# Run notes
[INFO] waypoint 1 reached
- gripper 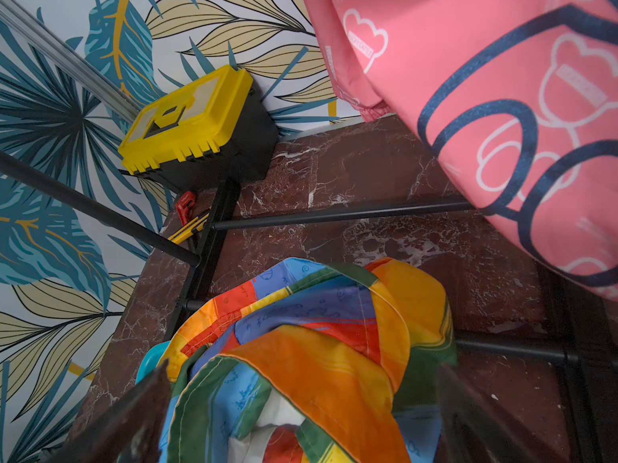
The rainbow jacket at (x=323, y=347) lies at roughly 16.8cm from the camera.
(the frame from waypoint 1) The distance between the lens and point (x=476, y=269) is 33.5cm.
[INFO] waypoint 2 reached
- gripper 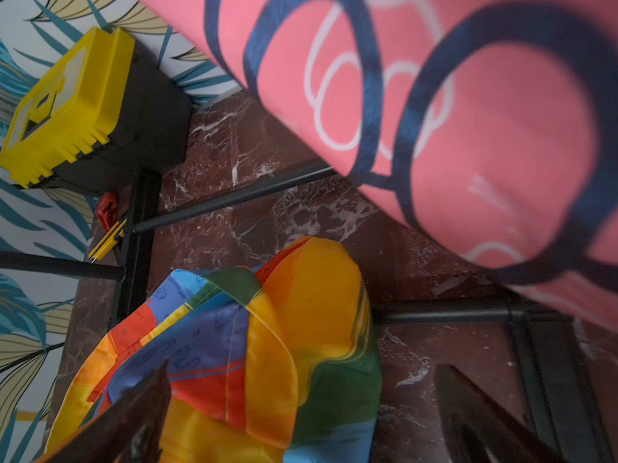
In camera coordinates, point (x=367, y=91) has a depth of 7.1cm.
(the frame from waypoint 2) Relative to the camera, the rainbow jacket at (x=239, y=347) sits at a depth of 13.1cm.
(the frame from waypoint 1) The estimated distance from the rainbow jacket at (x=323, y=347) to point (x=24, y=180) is 41.9cm.
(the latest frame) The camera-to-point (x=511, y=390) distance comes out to 22.2cm.
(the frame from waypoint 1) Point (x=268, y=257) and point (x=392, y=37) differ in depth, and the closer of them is point (x=392, y=37).
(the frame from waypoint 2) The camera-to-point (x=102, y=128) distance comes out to 38.4cm.
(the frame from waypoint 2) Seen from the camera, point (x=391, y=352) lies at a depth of 26.8cm.
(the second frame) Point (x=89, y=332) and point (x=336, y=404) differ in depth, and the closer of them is point (x=336, y=404).
